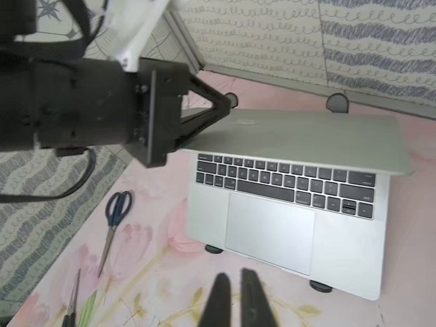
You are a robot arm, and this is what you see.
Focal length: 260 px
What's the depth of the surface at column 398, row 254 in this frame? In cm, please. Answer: 34.9 cm
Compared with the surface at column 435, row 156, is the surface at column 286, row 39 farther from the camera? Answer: yes
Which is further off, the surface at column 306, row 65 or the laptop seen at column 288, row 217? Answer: the surface at column 306, row 65
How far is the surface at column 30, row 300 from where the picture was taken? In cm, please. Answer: 57.6 cm
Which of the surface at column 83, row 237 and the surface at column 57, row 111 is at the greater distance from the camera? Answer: the surface at column 83, row 237
